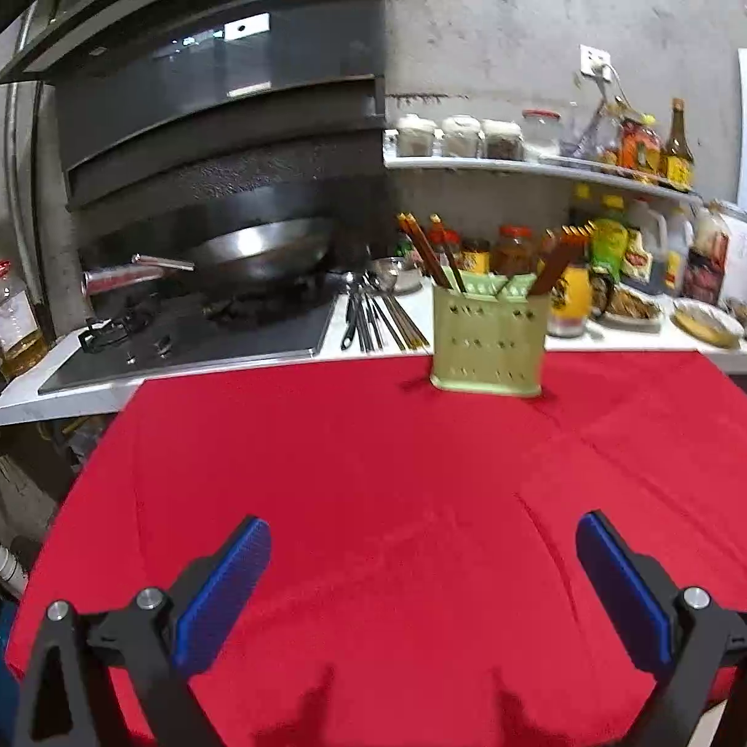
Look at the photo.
What is the Euclidean distance between the green holder seen at (490,339) and the red cloth seen at (424,615)? Spell it out.

Twelve inches.

Tell me how wide the green holder is. Spell it out.

Five inches.

Which is nearer to us in this shot, the green holder or the red cloth?

The red cloth.

